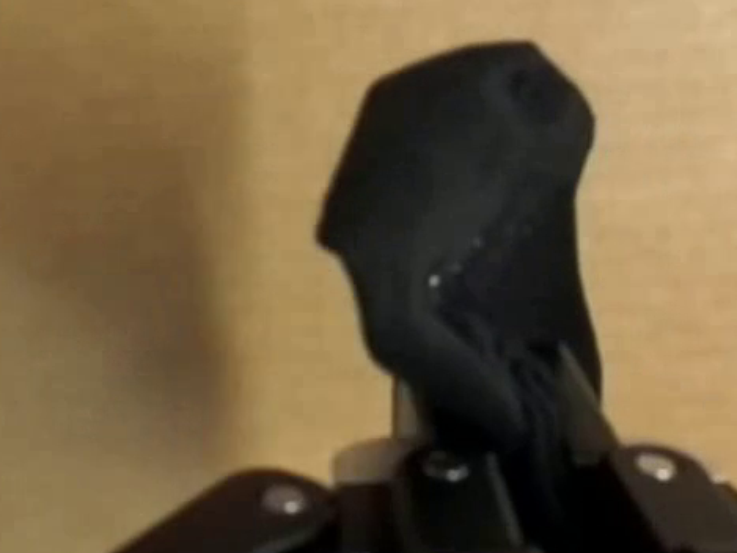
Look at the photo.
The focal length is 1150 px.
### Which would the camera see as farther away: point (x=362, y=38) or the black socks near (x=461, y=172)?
point (x=362, y=38)

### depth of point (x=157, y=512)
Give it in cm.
28.4

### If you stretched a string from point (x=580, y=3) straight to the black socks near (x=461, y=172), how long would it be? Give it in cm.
11.8

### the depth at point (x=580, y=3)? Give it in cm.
23.6

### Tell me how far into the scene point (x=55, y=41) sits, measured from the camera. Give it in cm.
23.4

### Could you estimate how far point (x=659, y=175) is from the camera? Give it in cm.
25.4

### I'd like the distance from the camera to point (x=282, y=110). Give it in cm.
24.2

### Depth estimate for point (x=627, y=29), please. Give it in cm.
23.9

